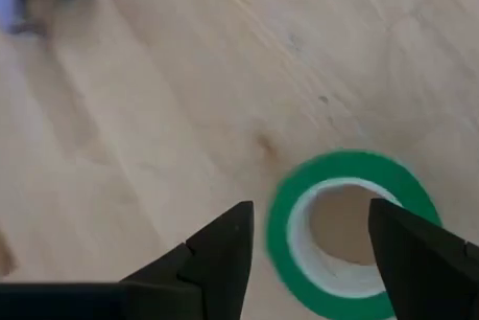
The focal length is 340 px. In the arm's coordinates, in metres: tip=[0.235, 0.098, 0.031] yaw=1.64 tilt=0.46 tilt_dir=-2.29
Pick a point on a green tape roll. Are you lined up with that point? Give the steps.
Green tape roll: pixel (352, 237)
Spot straight below the gripper: (331, 195)
Error right in the image ≈ 0.009 m
Error up in the image ≈ -0.019 m
Image right, in the arm's axes = (cos(yaw), sin(yaw)) = (cos(1.64), sin(1.64)) = (-0.069, 0.998)
Image up, in the arm's axes = (-sin(yaw), cos(yaw)) = (-0.998, -0.069)
Move = error right · image right + error up · image up = 0.009 · (-0.069, 0.998) + (-0.019) · (-0.998, -0.069) = (0.018, 0.010) m
New position = tip + move = (0.235, 0.098) + (0.018, 0.010) = (0.253, 0.108) m
Distance to move = √(0.018² + 0.010²) = 0.021 m
Lined up (within 0.02 m)? 0.021 ≥ 0.02, so no
